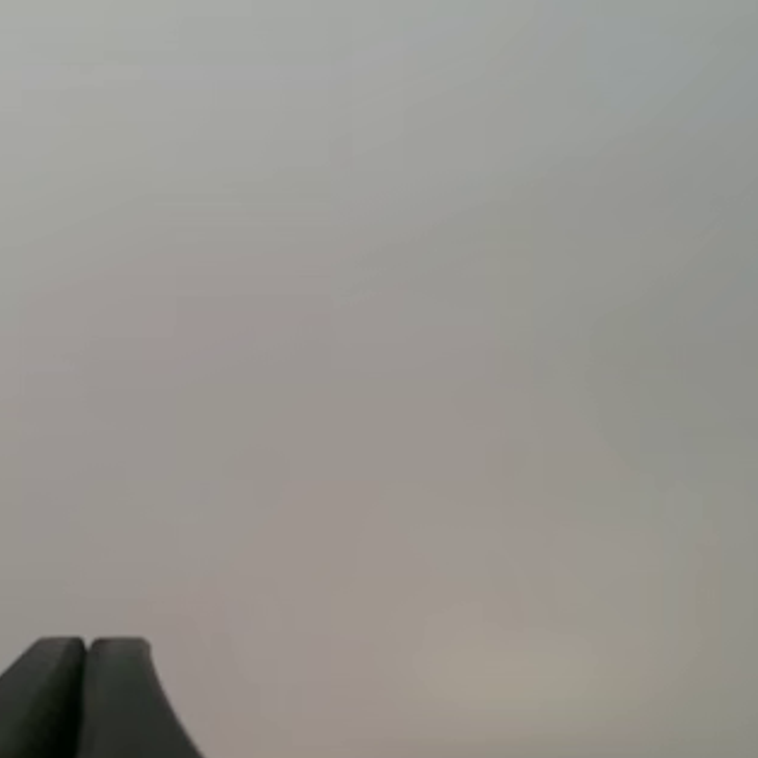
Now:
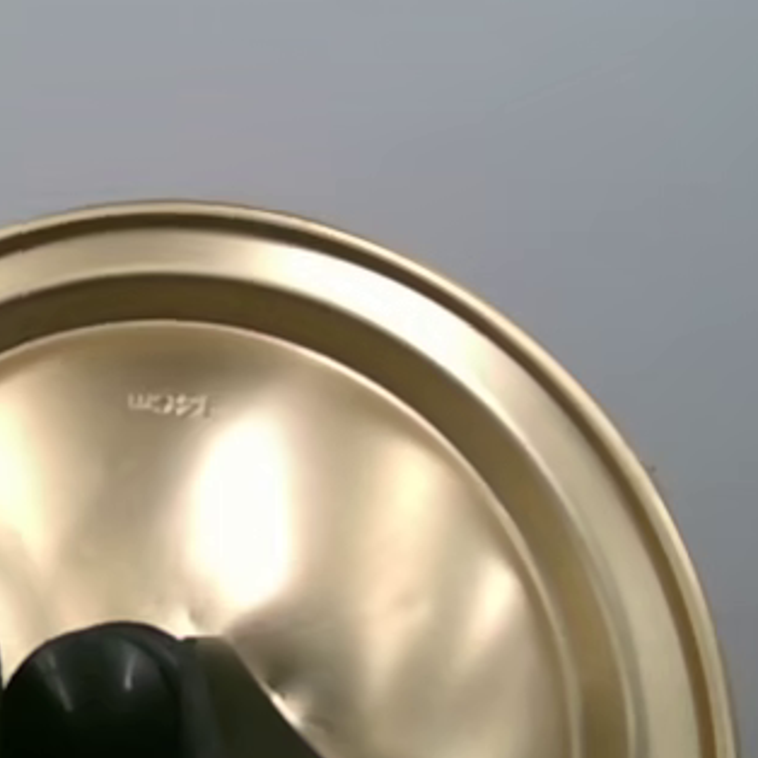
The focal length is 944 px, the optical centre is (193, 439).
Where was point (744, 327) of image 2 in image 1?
out of view
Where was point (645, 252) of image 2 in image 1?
out of view
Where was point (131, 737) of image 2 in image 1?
moved
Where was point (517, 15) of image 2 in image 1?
out of view
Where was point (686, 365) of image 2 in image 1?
out of view
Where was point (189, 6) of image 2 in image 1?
out of view
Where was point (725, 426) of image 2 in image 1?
out of view
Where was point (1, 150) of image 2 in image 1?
out of view
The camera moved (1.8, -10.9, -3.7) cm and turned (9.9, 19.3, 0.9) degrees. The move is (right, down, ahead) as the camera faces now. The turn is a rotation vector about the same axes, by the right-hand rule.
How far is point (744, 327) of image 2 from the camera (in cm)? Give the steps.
In image 1: out of view, so can't triangulate
Estimated depth: about 36.9 cm
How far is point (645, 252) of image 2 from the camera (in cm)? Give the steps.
In image 1: out of view, so can't triangulate
Estimated depth: about 36.2 cm
